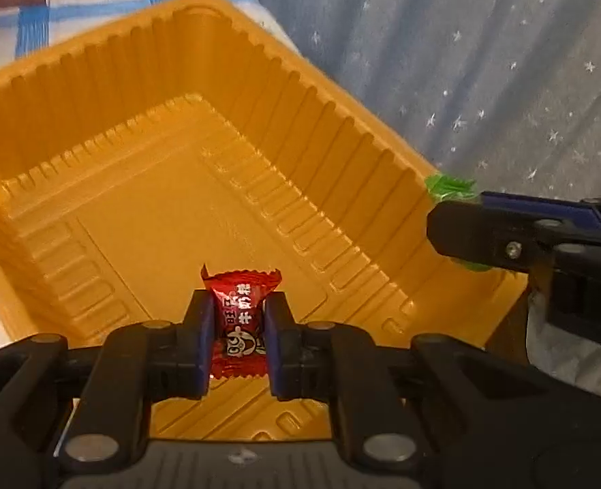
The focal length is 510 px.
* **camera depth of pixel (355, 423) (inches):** 3
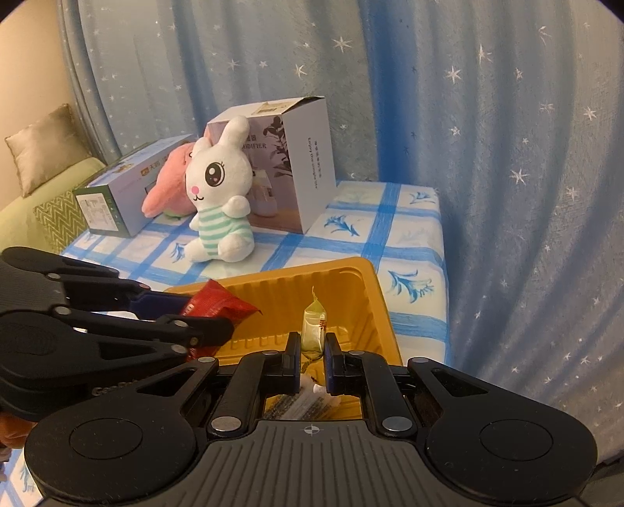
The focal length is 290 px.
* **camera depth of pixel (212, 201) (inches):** 14
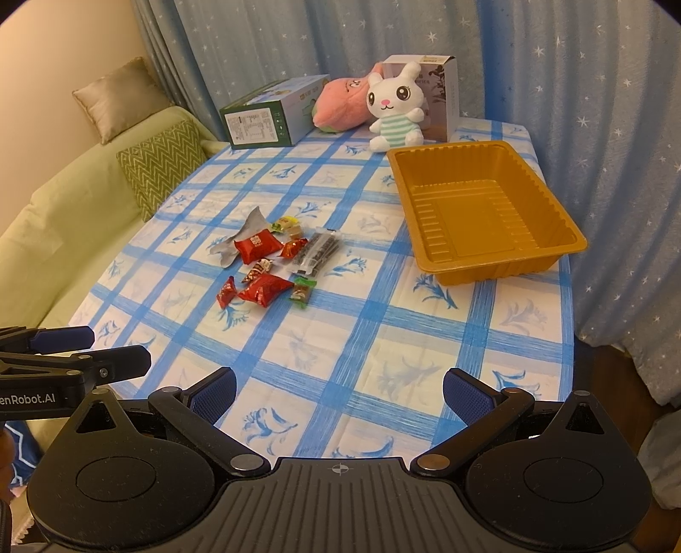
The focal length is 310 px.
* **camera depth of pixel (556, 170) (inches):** 26
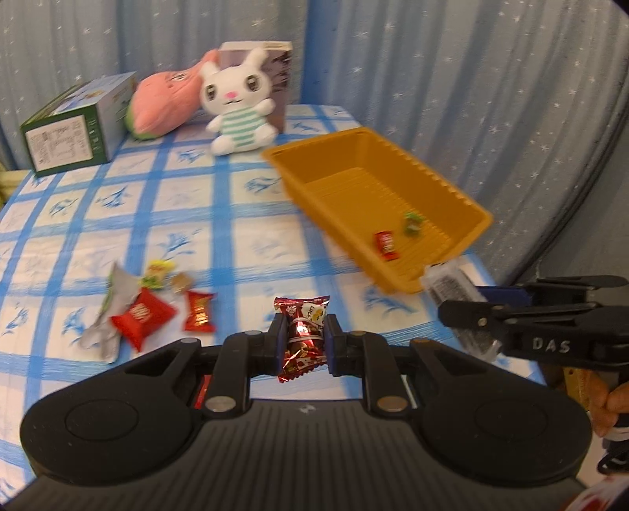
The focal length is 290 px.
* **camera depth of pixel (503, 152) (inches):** 32
